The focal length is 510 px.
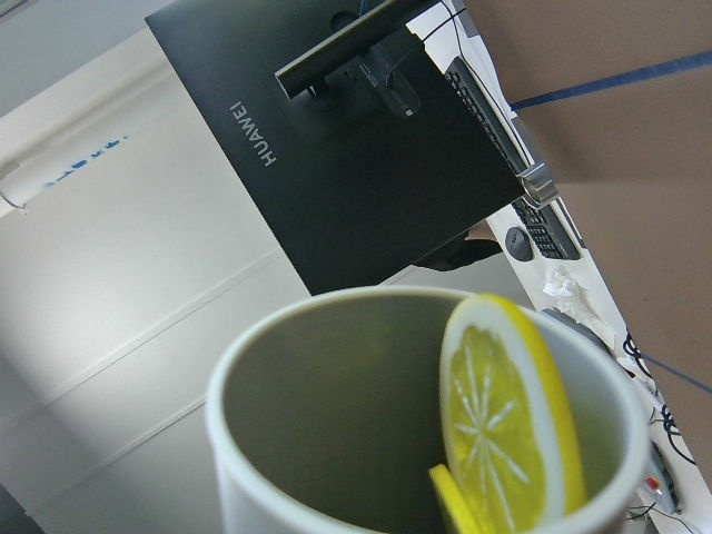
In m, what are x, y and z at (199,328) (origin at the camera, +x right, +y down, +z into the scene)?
(-0.818, 0.330, 2.669)

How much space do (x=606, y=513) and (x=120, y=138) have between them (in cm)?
236.4

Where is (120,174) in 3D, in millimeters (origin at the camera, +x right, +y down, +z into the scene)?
(-1171, -451, 2543)

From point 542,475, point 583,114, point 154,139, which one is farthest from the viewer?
point 154,139

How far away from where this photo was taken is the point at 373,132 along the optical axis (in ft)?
2.295

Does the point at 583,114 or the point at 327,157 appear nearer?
the point at 583,114

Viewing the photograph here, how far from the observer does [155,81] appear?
6.946 ft

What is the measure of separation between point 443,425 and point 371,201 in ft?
1.798

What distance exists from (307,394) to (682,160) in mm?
427

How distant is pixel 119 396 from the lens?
2.675 m

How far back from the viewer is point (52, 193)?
2.523 meters

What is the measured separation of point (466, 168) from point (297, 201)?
230 millimetres

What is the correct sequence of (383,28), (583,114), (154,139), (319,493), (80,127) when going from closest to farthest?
(319,493) → (583,114) → (383,28) → (80,127) → (154,139)

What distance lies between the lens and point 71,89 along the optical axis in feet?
6.240

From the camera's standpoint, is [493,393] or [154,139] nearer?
[493,393]

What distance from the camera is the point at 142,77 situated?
2.081 metres

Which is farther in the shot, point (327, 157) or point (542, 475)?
point (327, 157)

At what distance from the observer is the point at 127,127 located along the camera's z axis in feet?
7.003

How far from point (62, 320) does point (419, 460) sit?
113.40 inches

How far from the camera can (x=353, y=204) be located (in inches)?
26.85

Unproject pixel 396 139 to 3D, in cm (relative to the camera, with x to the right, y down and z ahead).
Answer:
(5.3, -17.0, 69.7)

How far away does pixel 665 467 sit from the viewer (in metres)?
1.235

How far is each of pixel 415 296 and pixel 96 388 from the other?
115.48 inches
